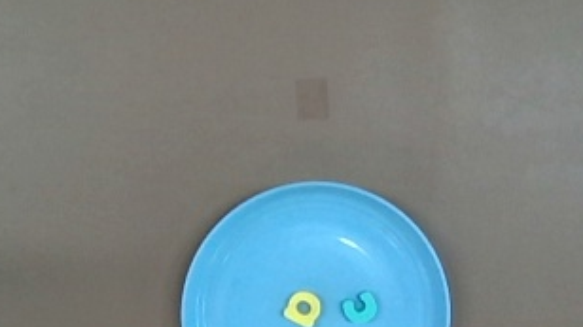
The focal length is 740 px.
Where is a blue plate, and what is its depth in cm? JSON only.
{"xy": [328, 240], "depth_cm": 55.5}
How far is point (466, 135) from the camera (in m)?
0.550
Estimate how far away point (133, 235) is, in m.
0.557
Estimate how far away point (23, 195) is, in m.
0.554
